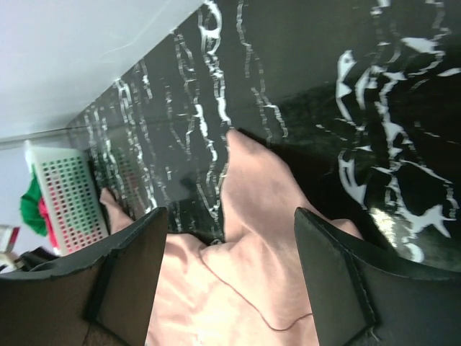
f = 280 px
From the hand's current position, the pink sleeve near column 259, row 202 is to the right.
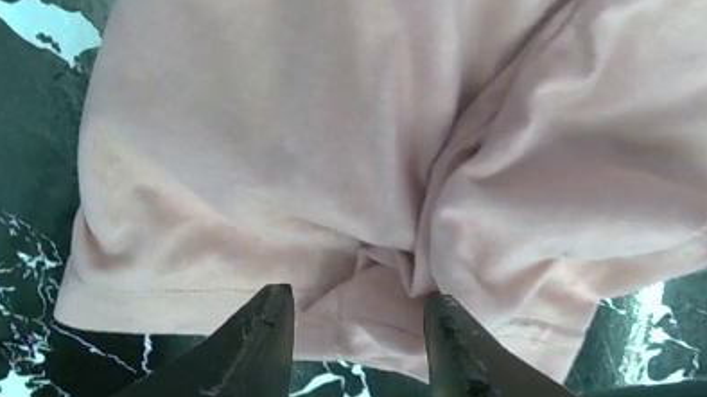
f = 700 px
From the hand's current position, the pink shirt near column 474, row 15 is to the right.
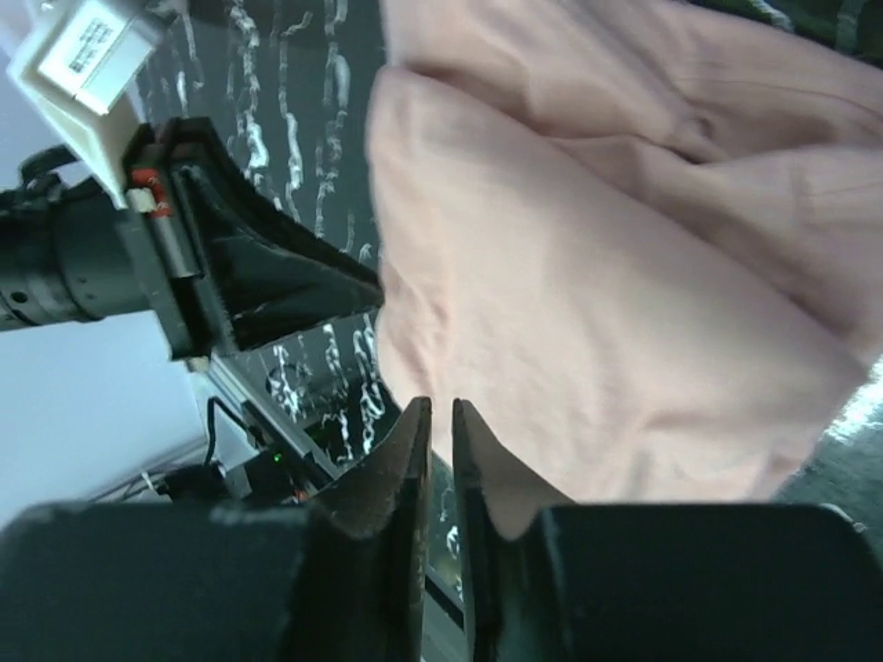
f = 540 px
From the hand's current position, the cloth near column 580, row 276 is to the right.
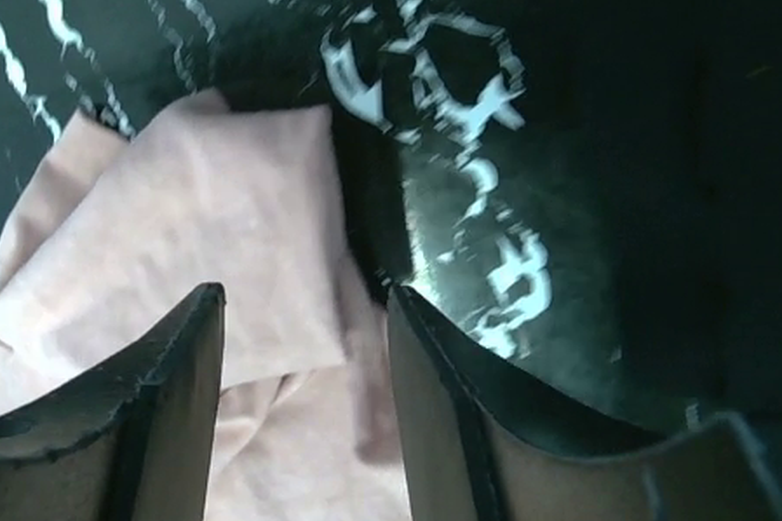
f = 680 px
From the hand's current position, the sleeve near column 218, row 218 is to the left.
